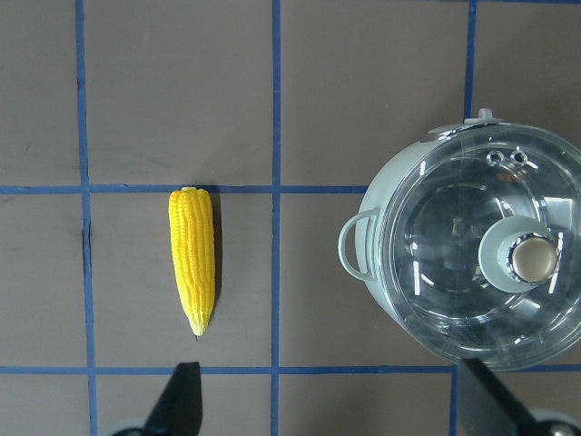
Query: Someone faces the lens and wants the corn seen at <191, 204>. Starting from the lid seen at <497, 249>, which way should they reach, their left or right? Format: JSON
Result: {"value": "right"}
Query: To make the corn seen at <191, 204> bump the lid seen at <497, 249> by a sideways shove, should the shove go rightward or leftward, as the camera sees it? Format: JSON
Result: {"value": "rightward"}
